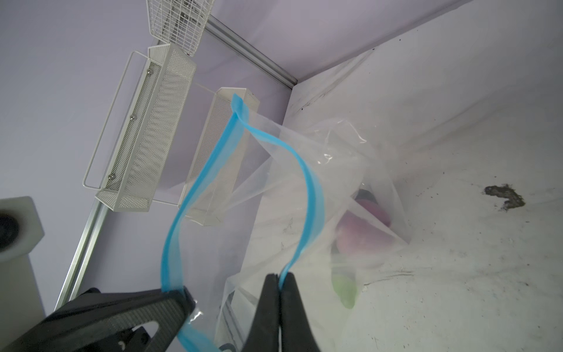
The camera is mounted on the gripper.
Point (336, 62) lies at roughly 54.4 cm from the camera.
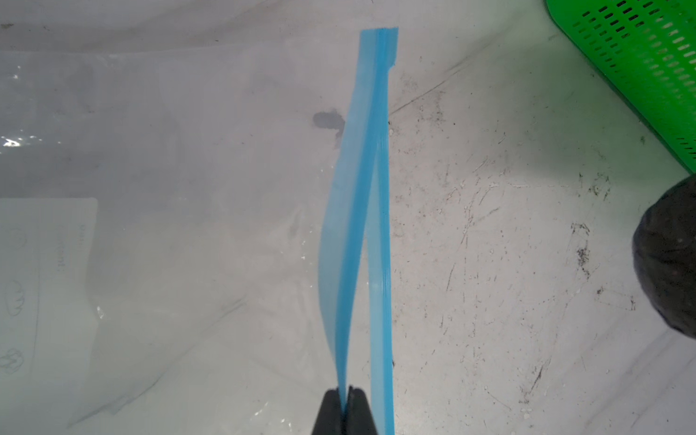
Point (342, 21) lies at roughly 24.3 cm from the camera.
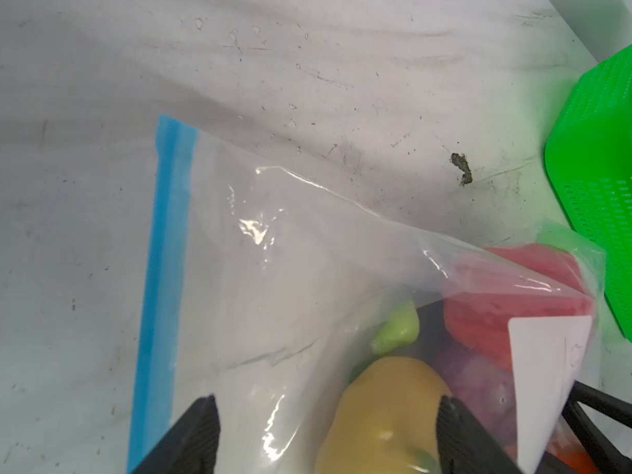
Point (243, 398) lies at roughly 18.7 cm from the camera.
